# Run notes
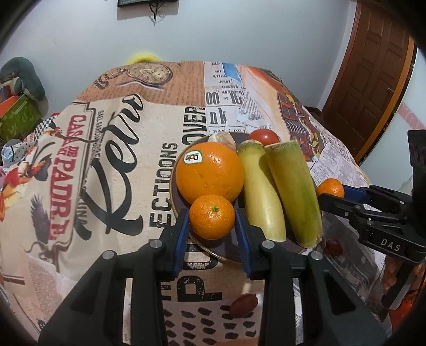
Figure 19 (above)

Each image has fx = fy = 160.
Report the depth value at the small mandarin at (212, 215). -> About 10.3 cm from the camera.
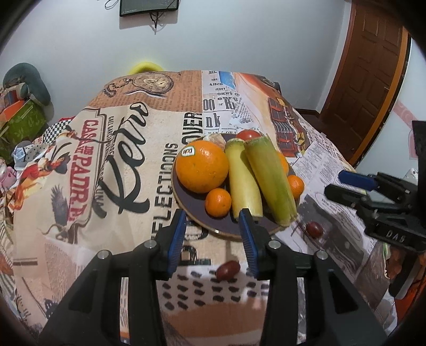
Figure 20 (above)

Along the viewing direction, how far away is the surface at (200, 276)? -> It's roughly 15.2 cm from the lens.
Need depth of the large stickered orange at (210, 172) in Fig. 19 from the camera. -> I'd estimate 13.9 cm.
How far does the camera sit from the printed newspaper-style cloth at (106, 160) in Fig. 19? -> Estimated at 18.6 cm.
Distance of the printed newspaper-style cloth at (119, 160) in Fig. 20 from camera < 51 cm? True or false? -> true
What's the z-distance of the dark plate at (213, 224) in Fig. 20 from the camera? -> 18.2 cm, roughly.
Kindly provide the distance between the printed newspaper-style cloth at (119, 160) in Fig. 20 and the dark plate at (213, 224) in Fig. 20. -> Around 18.0 cm.
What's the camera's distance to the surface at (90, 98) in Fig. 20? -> Somewhere near 93.3 cm.
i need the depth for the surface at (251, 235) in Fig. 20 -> 8.2 cm.
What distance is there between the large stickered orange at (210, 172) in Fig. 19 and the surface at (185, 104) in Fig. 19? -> Roughly 24.1 cm in a straight line.
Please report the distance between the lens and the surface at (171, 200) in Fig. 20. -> Somewhere near 21.3 cm.
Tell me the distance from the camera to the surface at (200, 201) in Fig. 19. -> It's roughly 11.2 cm from the lens.
